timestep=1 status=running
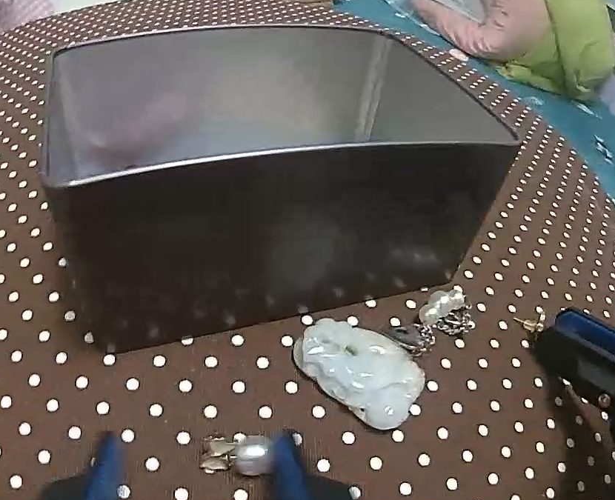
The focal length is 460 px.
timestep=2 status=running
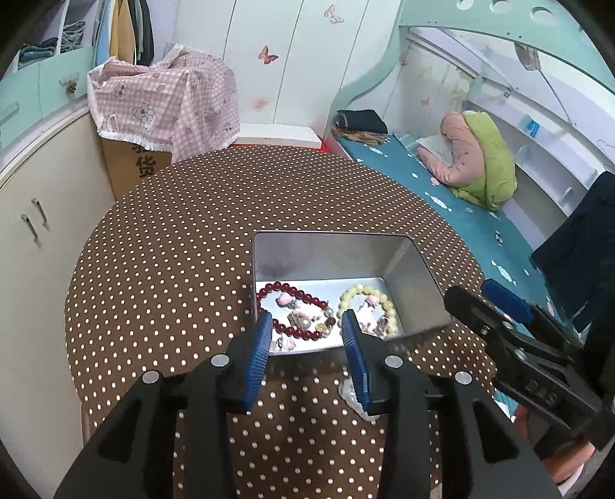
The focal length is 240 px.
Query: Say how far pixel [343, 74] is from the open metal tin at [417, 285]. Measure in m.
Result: 1.673 m
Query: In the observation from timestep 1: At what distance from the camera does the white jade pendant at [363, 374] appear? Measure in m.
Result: 0.141 m
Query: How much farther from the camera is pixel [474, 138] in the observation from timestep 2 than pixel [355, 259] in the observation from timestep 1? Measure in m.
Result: 0.925 m
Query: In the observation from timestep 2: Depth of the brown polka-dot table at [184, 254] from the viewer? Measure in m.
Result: 0.230 m
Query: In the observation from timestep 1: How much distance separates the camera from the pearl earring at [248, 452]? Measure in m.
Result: 0.115 m
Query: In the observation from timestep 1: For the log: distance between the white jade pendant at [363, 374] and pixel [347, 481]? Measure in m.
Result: 0.034 m
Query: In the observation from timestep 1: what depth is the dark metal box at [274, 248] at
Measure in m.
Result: 0.132 m
